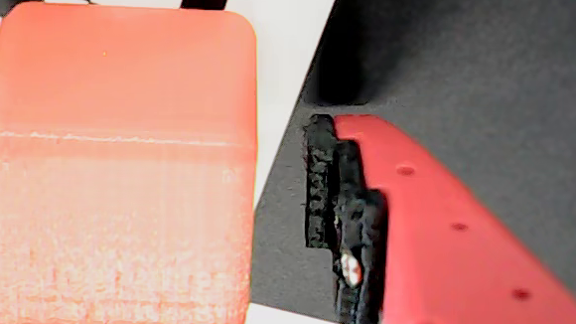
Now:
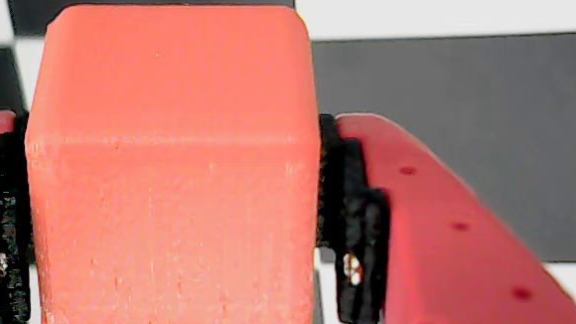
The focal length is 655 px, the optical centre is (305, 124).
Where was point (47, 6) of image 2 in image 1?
out of view
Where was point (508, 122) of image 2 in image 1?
out of view
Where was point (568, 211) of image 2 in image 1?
out of view
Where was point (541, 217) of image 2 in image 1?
out of view
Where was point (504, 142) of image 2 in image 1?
out of view
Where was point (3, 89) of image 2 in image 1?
out of view
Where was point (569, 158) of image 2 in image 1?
out of view
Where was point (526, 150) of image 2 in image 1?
out of view
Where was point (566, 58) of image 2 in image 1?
out of view
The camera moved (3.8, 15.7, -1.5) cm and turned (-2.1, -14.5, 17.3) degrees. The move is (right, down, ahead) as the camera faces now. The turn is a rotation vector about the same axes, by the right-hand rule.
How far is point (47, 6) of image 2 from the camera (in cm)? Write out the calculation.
In image 1: out of view, so can't triangulate
Depth by eye ≈ 14.0 cm
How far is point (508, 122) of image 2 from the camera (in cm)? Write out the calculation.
In image 1: out of view, so can't triangulate
Depth by eye ≈ 14.7 cm
